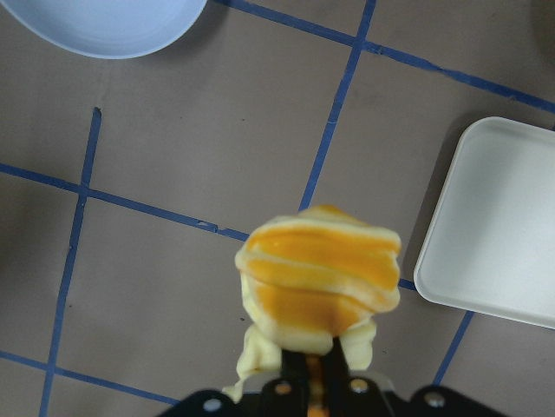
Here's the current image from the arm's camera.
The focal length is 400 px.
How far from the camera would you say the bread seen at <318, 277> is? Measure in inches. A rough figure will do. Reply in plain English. The bread seen at <318, 277> has a depth from the camera of 6 inches.
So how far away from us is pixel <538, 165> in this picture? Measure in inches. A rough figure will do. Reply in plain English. The photo places pixel <538, 165> at a depth of 18 inches.
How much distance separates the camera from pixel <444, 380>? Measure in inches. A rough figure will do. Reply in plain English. As far as I can tell, pixel <444, 380> is 20 inches from the camera.
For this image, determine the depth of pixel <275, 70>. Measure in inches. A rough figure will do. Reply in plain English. The range from the camera to pixel <275, 70> is 17 inches.
